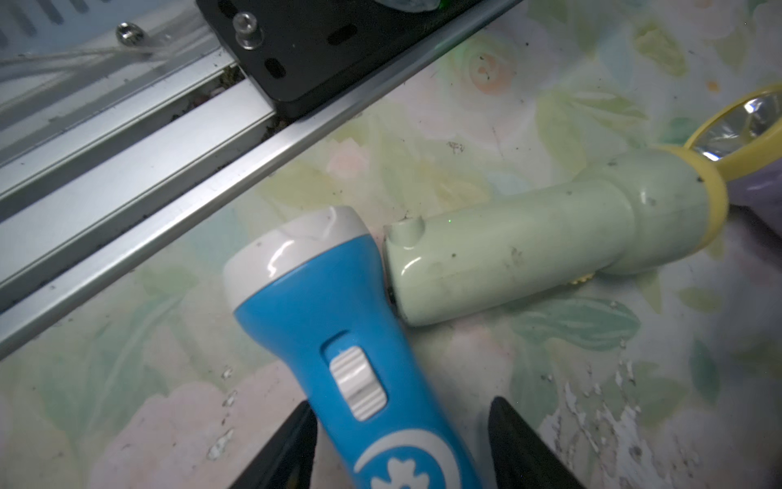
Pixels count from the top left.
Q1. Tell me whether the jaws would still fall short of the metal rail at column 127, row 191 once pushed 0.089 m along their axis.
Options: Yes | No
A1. No

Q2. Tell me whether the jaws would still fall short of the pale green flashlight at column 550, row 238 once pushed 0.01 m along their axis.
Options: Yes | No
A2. Yes

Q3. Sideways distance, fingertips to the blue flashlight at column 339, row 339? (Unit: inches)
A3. Left: 0.7 in.

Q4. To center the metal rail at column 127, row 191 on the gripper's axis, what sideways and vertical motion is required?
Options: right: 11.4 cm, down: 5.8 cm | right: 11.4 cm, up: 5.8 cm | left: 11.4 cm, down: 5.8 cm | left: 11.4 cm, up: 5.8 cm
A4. left: 11.4 cm, up: 5.8 cm

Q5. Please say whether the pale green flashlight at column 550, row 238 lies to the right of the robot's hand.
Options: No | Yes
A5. Yes

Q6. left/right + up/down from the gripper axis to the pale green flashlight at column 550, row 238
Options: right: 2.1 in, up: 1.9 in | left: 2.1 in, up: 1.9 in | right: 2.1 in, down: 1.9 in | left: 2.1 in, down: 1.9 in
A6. right: 2.1 in, up: 1.9 in

